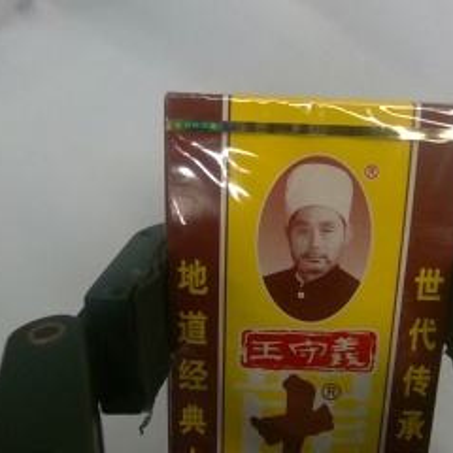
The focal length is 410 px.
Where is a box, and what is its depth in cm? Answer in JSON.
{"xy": [314, 184], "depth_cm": 7.7}
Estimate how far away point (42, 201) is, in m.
0.169
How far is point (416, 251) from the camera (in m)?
0.080
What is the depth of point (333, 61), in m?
0.179
